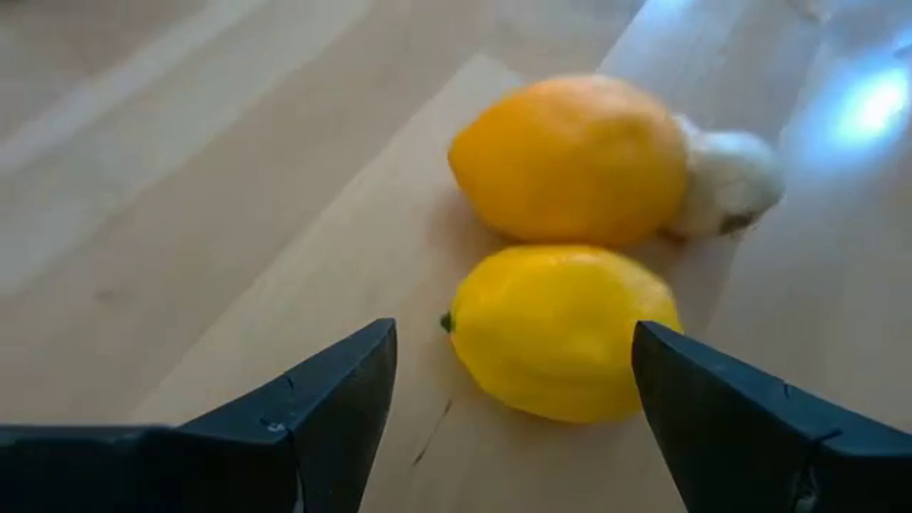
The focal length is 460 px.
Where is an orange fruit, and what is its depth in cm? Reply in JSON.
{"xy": [572, 157], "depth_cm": 12.8}
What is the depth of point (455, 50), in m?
0.198
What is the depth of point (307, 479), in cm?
6.4
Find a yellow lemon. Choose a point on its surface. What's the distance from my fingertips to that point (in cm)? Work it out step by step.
Where the fingertips would meet: at (503, 341), depth ≈ 11.0 cm
Yellow lemon: at (562, 328), depth ≈ 11.5 cm
Ahead = object depth − fingertip depth = 11.5 − 11.0 = 0.5 cm
Right of the fingertips ≈ 1.5 cm
Down from the fingertips ≈ -0.2 cm
Straight-line distance = √(ahead² + right² + down²) = √(0.5² + 1.5² + (-0.2)²) = 1.6 cm
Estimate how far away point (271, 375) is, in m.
0.135
